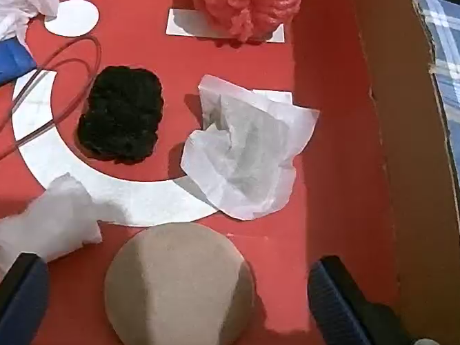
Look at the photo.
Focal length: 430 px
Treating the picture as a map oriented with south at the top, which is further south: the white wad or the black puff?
the black puff
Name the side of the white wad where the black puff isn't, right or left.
left
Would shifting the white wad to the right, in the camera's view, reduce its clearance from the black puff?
yes
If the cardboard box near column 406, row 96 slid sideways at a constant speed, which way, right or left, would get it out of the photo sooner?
right
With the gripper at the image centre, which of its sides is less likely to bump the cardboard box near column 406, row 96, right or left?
left
